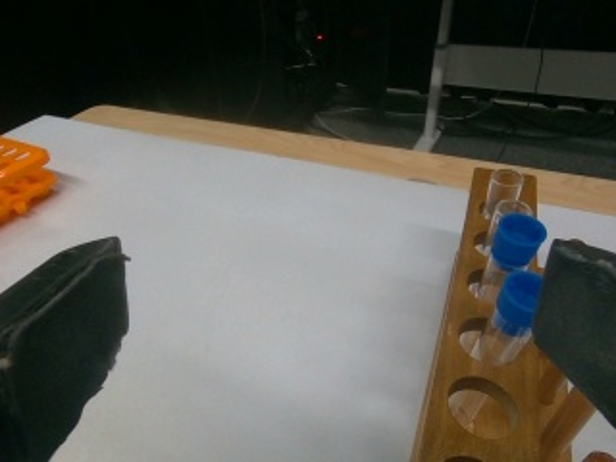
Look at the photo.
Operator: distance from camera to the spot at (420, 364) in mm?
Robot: Approx. 257 mm
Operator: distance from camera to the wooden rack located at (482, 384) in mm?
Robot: Approx. 155 mm
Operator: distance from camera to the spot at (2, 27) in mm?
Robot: Approx. 1028 mm
